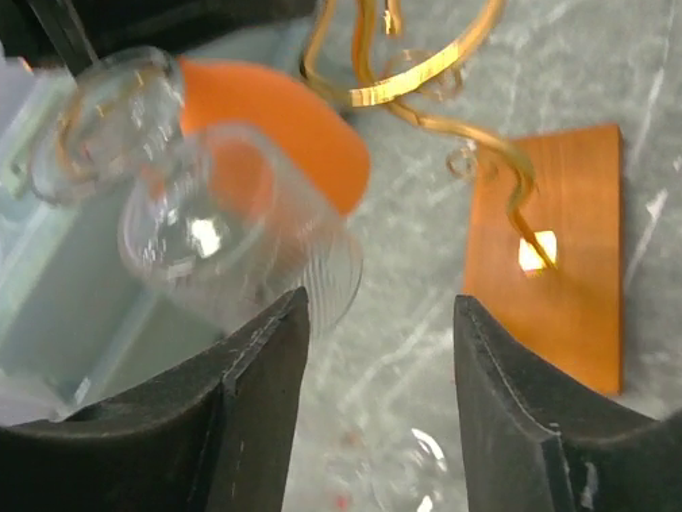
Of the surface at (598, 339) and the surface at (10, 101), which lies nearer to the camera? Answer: Of the surface at (598, 339) and the surface at (10, 101), the lower depth value goes to the surface at (598, 339).
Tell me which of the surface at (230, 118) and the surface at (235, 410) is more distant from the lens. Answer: Looking at the surface at (230, 118) and the surface at (235, 410), the one further back is the surface at (230, 118).
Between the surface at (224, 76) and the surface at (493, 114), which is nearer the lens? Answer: Comparing how far the surface at (493, 114) and the surface at (224, 76) are from the camera, the nearer is the surface at (224, 76).
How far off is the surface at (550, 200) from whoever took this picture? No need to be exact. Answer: The camera sees the surface at (550, 200) at a depth of 45 cm.
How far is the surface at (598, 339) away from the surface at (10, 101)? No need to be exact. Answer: The distance separating the surface at (598, 339) and the surface at (10, 101) is roughly 59 cm.
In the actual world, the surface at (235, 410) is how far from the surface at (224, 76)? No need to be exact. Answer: Measured in 3D, the distance from the surface at (235, 410) to the surface at (224, 76) is 23 cm.
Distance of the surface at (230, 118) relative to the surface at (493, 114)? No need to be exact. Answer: Going straight from the surface at (493, 114) to the surface at (230, 118) covers 32 cm.
